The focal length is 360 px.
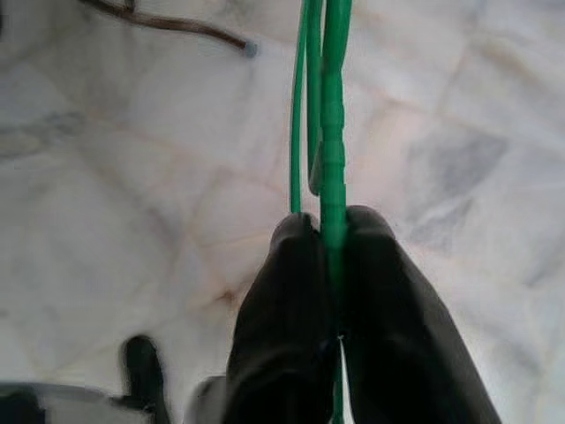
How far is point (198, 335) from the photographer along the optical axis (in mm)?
641

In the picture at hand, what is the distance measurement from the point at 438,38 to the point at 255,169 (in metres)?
0.460

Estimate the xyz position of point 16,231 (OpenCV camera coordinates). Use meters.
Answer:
(-0.590, 0.052, 0.786)

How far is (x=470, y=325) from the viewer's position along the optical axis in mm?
598

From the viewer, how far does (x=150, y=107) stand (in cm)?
78.4

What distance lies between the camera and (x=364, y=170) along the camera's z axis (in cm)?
64.9

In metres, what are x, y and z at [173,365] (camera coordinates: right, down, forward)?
(-0.197, 0.281, 0.639)

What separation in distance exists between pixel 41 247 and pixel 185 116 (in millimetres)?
425

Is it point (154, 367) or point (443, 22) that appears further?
point (443, 22)

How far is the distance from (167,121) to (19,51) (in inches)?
16.04

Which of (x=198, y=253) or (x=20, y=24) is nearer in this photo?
(x=198, y=253)

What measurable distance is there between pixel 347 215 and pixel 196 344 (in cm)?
63.1

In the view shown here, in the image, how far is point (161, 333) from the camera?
2.139 ft

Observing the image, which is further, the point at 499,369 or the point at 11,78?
the point at 11,78

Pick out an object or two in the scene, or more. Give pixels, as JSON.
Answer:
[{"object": "green hanger", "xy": [322, 106]}]

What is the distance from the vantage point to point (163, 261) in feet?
2.244

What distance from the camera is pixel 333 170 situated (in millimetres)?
81

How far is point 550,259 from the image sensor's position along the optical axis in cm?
59.9
